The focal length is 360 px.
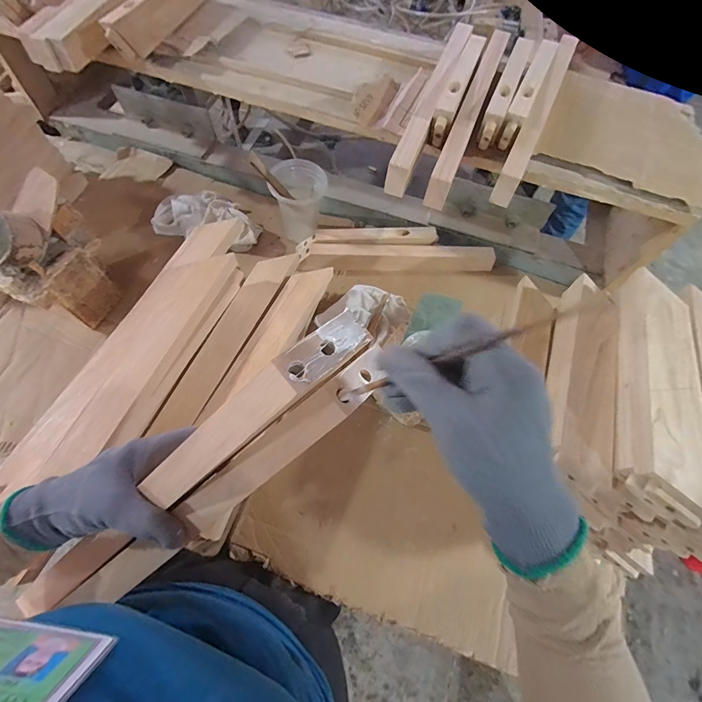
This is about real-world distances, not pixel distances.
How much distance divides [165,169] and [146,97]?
18.3 centimetres

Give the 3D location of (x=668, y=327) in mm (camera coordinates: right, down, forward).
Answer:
(400, -29, 455)

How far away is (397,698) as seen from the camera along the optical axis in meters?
1.071

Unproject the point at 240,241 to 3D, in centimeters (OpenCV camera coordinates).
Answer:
(-24.0, -23.9, 78.8)

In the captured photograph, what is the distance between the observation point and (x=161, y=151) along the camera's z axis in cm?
91.6

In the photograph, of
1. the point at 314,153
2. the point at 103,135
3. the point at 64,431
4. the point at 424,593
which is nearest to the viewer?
the point at 64,431

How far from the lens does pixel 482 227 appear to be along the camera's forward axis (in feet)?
2.706

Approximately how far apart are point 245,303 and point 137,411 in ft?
0.751

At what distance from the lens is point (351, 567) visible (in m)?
0.562

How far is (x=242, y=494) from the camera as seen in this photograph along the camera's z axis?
0.279 meters

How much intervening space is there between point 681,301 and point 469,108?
1.346 ft

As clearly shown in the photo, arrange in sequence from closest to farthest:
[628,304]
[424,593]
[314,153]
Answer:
[628,304]
[424,593]
[314,153]

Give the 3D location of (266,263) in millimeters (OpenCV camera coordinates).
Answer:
(-146, -151, 623)

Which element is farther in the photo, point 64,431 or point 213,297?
point 213,297

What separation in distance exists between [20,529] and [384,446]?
0.472 meters

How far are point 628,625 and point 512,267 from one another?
1305mm

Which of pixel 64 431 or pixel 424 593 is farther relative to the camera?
pixel 424 593

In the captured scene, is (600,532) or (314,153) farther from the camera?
(314,153)

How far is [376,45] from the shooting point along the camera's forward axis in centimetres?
76.7

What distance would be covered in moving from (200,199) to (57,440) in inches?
23.81

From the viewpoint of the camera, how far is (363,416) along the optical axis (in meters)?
0.658

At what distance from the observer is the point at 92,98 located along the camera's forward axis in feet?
3.304

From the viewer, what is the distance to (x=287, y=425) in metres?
0.276
